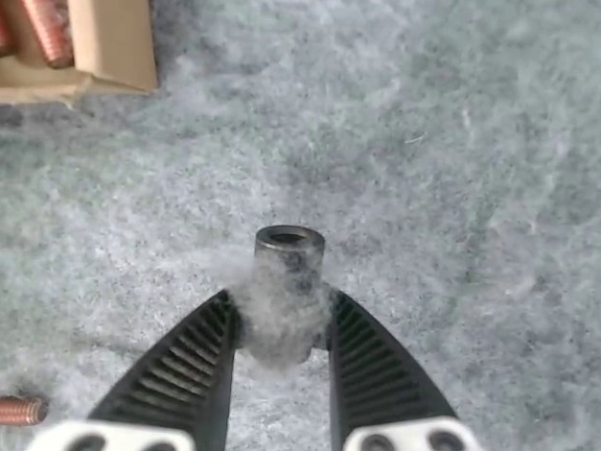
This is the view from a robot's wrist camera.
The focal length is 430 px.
camera range gap the point at [201, 67] over the point at [276, 328] ... 2.4 centimetres.
the point at [8, 281] camera range ... 15.3 centimetres.
farther-by the point at [529, 282] vs the point at [312, 313] ... 2.7 centimetres.
the point at [289, 315] distance to camera ... 11.2 centimetres.
